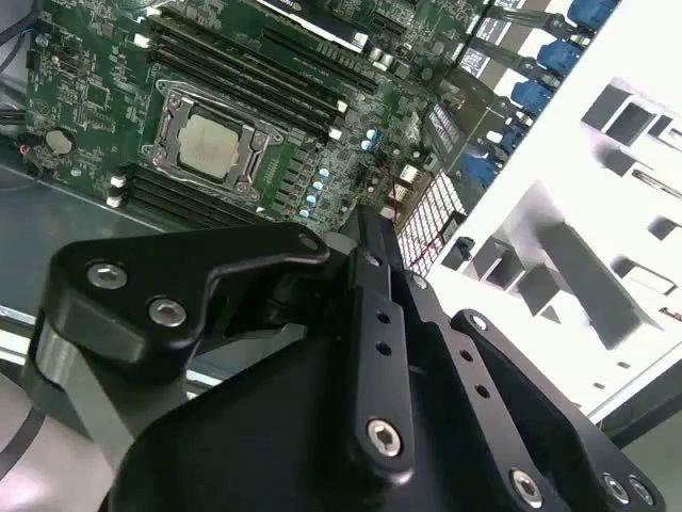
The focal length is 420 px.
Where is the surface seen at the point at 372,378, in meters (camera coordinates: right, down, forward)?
(0.006, 0.022, 0.075)

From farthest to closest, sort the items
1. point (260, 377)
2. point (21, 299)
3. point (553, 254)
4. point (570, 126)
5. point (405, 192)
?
point (553, 254) → point (405, 192) → point (21, 299) → point (570, 126) → point (260, 377)

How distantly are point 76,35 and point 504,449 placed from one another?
370mm

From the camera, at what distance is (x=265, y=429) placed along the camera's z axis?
65 millimetres

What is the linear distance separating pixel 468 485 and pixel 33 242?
0.34 metres

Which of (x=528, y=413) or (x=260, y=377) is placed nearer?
(x=260, y=377)

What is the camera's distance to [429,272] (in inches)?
8.62

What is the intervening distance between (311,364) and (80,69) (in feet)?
1.11

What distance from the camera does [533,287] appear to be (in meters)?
0.40

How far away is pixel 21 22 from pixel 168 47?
0.09 meters

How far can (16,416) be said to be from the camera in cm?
38.9

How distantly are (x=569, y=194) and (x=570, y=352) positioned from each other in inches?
8.11

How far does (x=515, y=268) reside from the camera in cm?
37.3

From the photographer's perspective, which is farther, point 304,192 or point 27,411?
point 27,411

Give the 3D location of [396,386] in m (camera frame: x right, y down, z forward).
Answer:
(0.010, 0.024, 0.076)

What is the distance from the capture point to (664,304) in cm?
43.0

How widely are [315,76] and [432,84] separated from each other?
0.09 metres

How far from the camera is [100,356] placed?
70mm

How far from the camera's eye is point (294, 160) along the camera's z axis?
13.44 inches

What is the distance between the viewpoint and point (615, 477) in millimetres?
82

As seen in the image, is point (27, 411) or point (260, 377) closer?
point (260, 377)

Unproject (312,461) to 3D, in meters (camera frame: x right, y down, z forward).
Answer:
(-0.004, 0.032, 0.064)

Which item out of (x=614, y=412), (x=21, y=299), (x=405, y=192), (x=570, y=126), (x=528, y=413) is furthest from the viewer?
(x=614, y=412)
